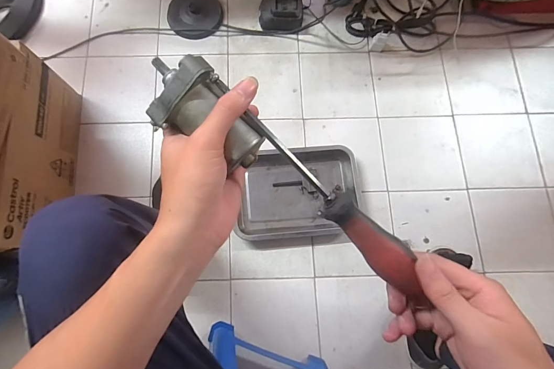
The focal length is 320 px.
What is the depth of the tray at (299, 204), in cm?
78.7
